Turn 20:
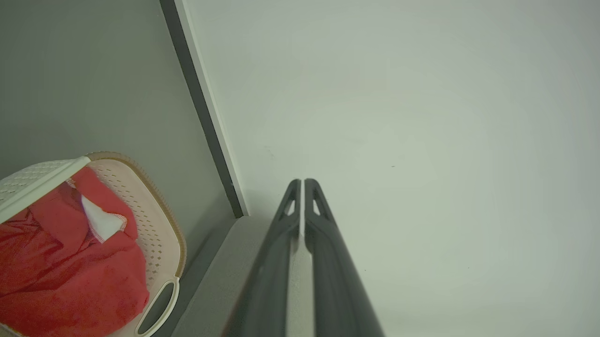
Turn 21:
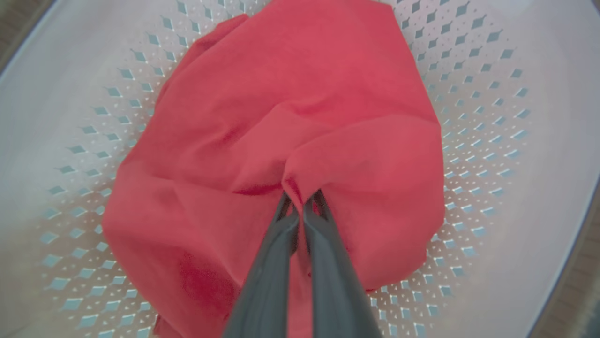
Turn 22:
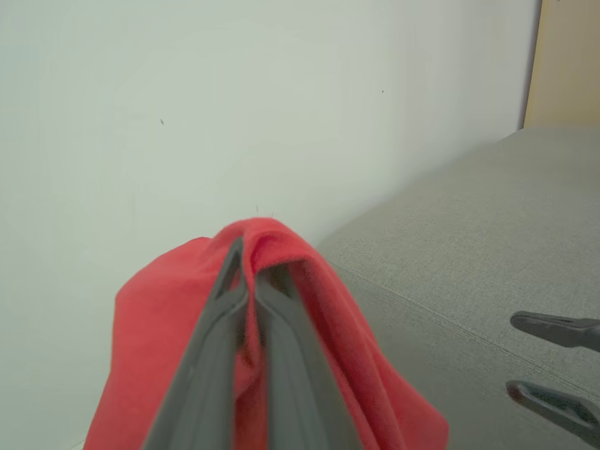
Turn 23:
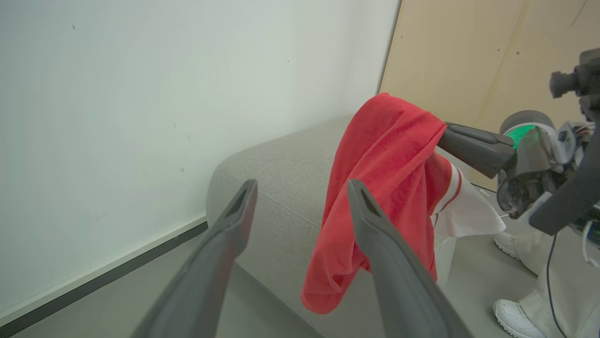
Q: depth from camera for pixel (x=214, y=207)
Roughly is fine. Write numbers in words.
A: Twenty-one inches.
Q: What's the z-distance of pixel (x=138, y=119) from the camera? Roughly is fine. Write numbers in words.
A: Twenty inches.
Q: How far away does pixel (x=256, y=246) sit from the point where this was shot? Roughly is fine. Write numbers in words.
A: Nineteen inches.
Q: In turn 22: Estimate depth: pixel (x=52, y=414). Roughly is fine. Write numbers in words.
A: Twenty inches.
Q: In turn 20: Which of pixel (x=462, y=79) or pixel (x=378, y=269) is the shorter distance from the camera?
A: Pixel (x=462, y=79).
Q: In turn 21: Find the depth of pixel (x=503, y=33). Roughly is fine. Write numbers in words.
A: Five inches.
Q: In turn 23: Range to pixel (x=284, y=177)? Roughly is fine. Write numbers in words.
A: Nineteen inches.
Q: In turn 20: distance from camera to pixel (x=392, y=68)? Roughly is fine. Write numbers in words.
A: Twenty-one inches.
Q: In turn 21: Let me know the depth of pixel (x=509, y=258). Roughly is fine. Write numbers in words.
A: Four inches.
